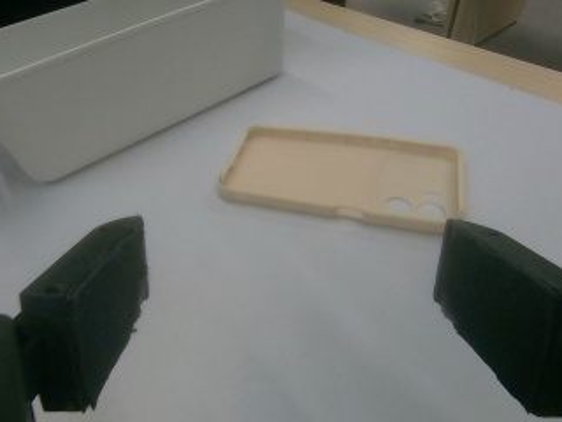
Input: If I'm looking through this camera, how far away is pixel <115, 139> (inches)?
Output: ~12.3 inches
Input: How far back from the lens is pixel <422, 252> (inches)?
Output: ~9.4 inches
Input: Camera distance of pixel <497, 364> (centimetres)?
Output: ~8.0 centimetres
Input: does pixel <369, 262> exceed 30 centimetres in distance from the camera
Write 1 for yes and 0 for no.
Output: 0
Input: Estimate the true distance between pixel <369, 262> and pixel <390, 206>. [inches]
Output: ~1.9 inches
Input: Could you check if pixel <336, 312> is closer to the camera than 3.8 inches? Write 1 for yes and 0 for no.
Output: 0
